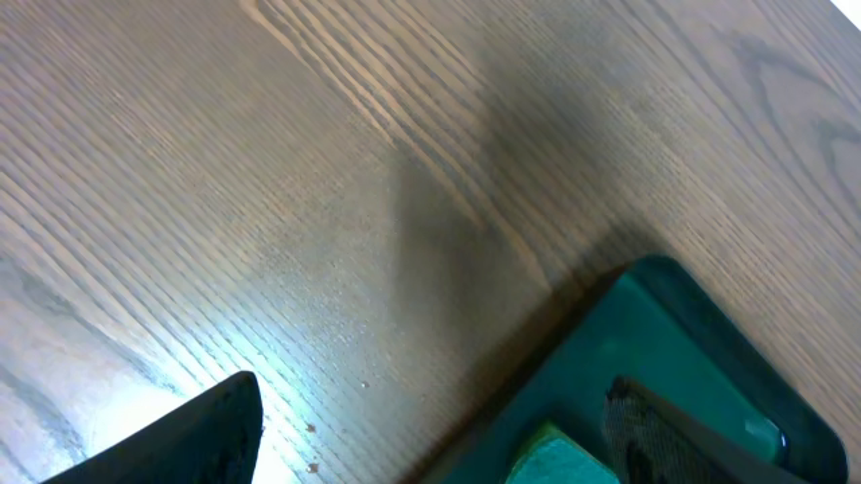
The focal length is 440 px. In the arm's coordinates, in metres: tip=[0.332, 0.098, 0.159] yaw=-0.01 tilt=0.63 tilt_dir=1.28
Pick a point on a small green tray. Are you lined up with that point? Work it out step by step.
Small green tray: pixel (655, 335)
Going straight down, the gripper lands at: (376, 340)
Offset right in the picture ~ 0.182 m
Offset up in the picture ~ 0.003 m
Picture right, in the arm's axes = (cos(yaw), sin(yaw)) = (cos(-0.01), sin(-0.01)) = (1.000, -0.010)
Picture up, in the arm's axes = (-sin(yaw), cos(yaw)) = (0.010, 1.000)
Move = offset right * picture right + offset up * picture up = 0.182 * (1.000, -0.010) + 0.003 * (0.010, 1.000) = (0.182, 0.001) m
New position = tip + move = (0.332, 0.098) + (0.182, 0.001) = (0.514, 0.099) m
Distance to move = sqrt(0.182**2 + 0.001**2) = 0.182 m
Lined up (within 0.02 m)? 0.182 >= 0.02, so no
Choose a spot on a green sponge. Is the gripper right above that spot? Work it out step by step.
Green sponge: pixel (554, 463)
Going straight down, the gripper lands at: (376, 340)
Offset right in the picture ~ 0.096 m
Offset up in the picture ~ -0.064 m
Picture right, in the arm's axes = (cos(yaw), sin(yaw)) = (cos(-0.01), sin(-0.01)) = (1.000, -0.010)
Picture up, in the arm's axes = (-sin(yaw), cos(yaw)) = (0.010, 1.000)
Move = offset right * picture right + offset up * picture up = 0.096 * (1.000, -0.010) + (-0.064) * (0.010, 1.000) = (0.095, -0.065) m
New position = tip + move = (0.332, 0.098) + (0.095, -0.065) = (0.427, 0.033) m
Distance to move = sqrt(0.095**2 + (-0.065)**2) = 0.115 m
Lined up (within 0.02 m)? 0.115 >= 0.02, so no
